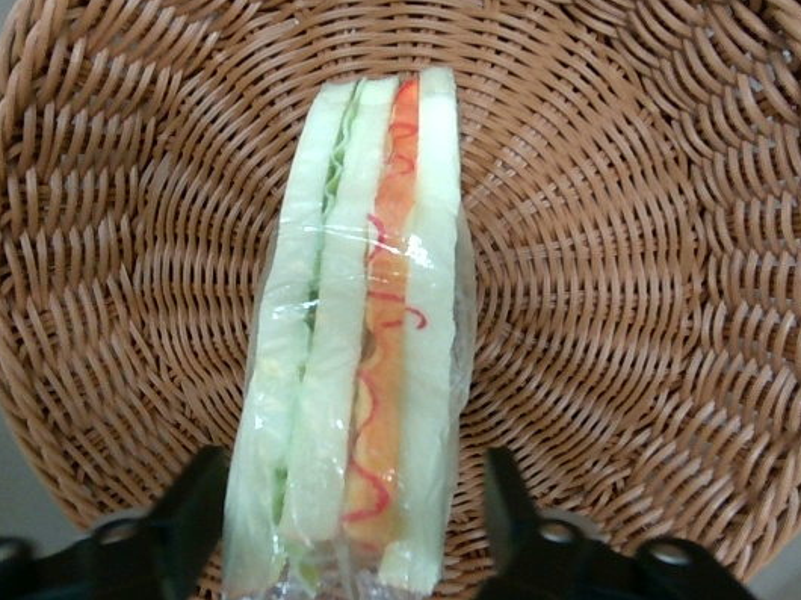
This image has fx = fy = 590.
Compared with the jaws, the basket at pixel (641, 212) is off to the right.
The in-plane displacement between the gripper axis and the sandwich at pixel (360, 366) amounts to 0.2 centimetres right and 3.6 centimetres up.
The approach depth from the fingertips to the basket at pixel (641, 212) is about 5.7 centimetres.
